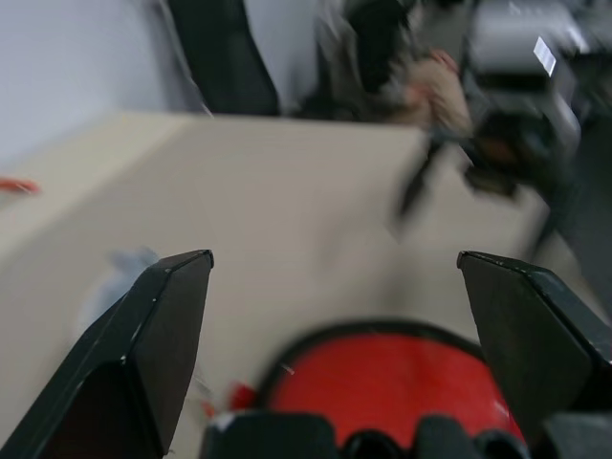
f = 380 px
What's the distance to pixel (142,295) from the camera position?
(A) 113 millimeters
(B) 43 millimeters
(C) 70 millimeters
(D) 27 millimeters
C
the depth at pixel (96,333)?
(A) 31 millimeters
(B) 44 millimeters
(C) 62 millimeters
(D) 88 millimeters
C
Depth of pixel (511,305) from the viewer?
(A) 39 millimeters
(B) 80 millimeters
B
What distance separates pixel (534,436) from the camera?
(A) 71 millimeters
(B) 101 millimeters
A
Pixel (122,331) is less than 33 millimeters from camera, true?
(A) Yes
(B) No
B
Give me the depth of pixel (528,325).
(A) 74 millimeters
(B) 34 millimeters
A
